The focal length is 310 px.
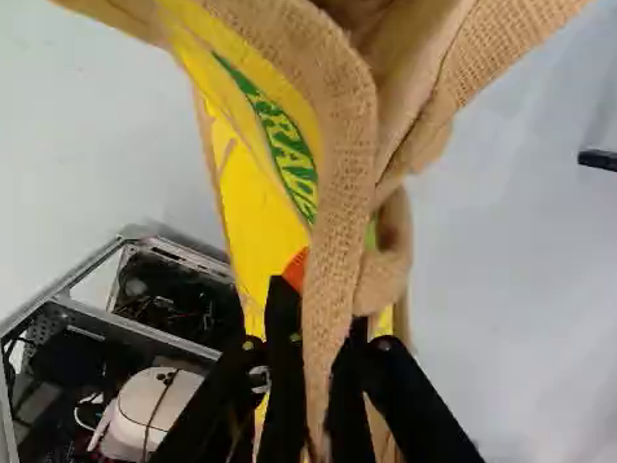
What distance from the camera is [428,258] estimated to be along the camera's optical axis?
78.0cm

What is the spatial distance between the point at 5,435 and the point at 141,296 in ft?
1.16

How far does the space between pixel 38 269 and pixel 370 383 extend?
0.98 metres

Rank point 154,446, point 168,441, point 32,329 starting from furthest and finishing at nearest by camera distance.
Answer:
point 32,329 > point 154,446 > point 168,441

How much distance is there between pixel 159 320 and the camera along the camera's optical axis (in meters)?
0.65

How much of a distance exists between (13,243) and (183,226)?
0.43m

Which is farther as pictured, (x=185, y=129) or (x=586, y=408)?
(x=586, y=408)

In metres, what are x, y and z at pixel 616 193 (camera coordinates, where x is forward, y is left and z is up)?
(0.710, -0.738, 0.092)

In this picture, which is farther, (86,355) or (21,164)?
(21,164)

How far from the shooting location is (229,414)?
0.359ft

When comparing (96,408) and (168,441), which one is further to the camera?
(96,408)

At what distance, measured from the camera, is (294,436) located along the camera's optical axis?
9.6cm

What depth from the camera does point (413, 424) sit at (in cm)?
10.0

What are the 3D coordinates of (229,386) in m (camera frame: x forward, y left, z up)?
(0.111, 0.028, -0.054)

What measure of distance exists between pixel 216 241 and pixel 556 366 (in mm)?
1065

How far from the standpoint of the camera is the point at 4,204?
0.72m

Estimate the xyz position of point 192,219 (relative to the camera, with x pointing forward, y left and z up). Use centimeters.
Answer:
(73.8, 27.6, 3.1)

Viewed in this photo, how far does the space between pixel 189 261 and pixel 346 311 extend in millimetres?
676

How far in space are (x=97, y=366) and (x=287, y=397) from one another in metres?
0.45

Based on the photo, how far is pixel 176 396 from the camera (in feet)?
1.32

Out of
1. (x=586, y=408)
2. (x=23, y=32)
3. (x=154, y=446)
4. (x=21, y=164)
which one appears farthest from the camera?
(x=586, y=408)

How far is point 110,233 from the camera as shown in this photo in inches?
29.65

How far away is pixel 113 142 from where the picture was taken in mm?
666
